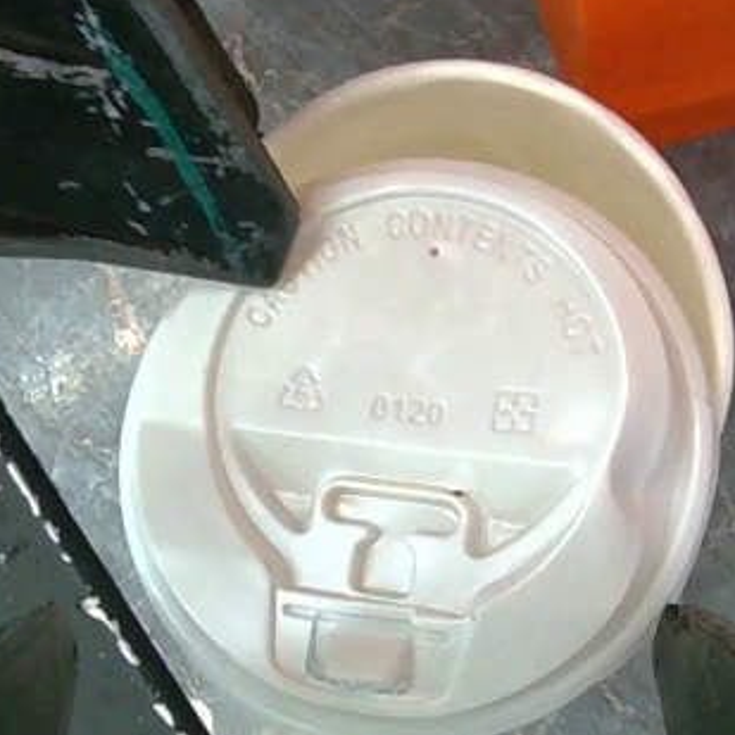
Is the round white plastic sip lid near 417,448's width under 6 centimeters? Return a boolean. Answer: False
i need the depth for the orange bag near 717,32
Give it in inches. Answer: Approximately 6.6 inches.
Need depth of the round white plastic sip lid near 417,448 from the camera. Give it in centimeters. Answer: Approximately 14.9 centimeters.
